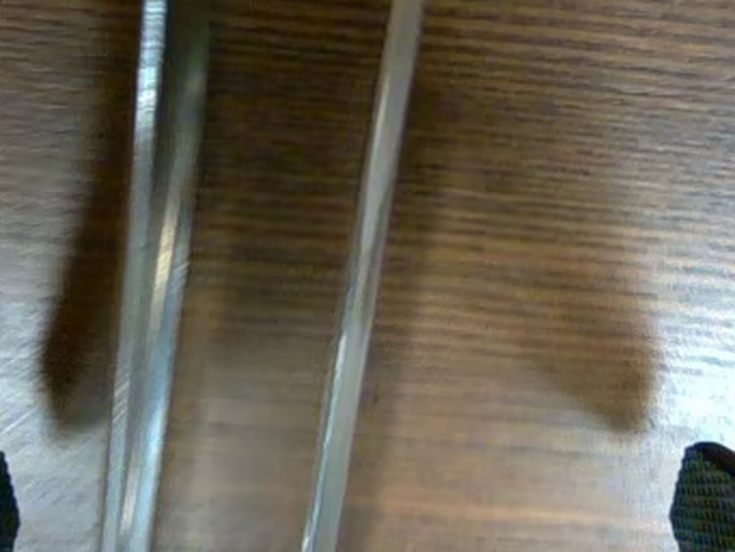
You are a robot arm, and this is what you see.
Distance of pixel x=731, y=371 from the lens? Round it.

~0.10 m

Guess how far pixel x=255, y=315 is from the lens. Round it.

~0.10 m

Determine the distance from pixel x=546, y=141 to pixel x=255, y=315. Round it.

~0.04 m

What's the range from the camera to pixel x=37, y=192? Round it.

~0.09 m

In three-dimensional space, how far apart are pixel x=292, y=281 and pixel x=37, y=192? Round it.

~0.03 m

